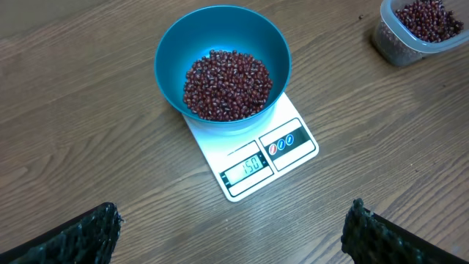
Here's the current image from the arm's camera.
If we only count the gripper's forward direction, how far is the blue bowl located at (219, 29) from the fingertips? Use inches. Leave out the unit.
11.9
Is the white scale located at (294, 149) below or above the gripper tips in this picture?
Above.
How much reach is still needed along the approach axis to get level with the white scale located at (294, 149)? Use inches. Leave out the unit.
9.0
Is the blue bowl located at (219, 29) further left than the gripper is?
Yes.
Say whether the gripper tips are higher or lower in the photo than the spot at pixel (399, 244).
Higher.
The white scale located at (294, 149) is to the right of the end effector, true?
Yes.
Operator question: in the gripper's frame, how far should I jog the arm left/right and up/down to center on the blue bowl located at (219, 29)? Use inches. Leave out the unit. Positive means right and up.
(-0.9, 2.1)
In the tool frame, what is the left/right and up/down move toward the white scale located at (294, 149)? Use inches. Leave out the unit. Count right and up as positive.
(3.3, -4.0)
